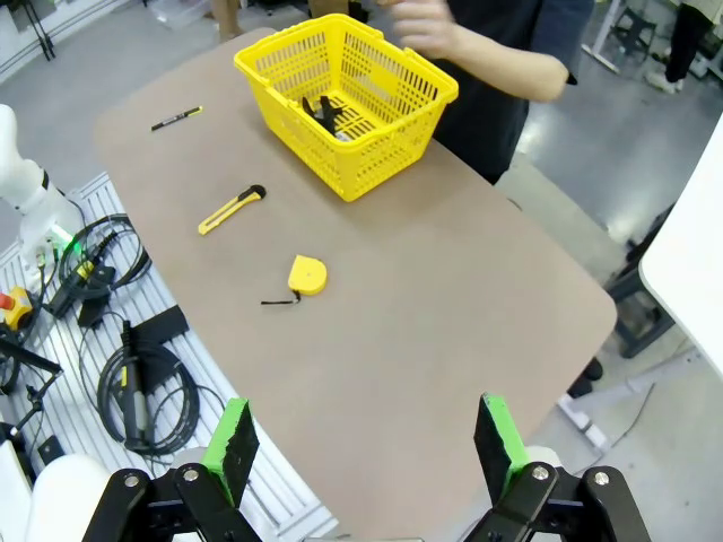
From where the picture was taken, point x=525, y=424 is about 57 cm away.
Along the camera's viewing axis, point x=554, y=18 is 56 cm out.
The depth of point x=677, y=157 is 216 cm.
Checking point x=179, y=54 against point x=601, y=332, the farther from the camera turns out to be point x=179, y=54.
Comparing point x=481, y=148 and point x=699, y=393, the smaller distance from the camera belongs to point x=481, y=148.
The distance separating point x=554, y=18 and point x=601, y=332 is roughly 57 cm.
